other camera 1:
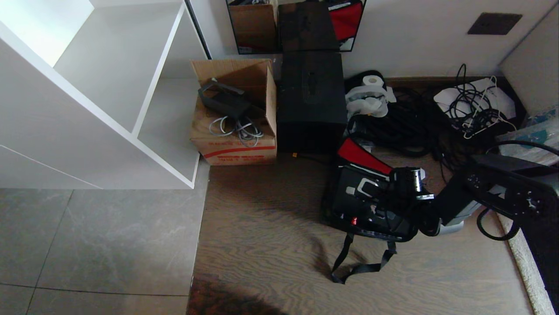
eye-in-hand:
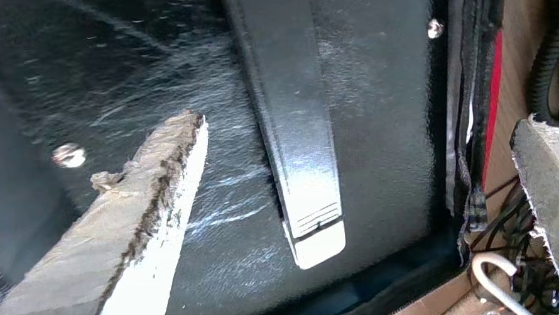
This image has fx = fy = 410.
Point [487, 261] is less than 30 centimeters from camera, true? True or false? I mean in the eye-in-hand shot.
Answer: False.
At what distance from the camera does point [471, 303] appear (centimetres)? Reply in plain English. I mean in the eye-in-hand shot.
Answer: Roughly 61.0 centimeters from the viewpoint.
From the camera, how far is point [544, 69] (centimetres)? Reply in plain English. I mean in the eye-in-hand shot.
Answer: I'd say 39.0 centimeters.
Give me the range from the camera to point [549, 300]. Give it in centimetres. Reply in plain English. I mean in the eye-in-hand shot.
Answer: The depth is 54.2 centimeters.
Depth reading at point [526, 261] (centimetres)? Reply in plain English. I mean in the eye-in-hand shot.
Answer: Looks like 55.6 centimeters.
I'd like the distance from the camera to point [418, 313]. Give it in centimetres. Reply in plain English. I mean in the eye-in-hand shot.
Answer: It's about 56.7 centimeters away.
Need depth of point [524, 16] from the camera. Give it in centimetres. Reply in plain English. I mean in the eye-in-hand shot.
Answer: The camera is 36.6 centimeters from point [524, 16].
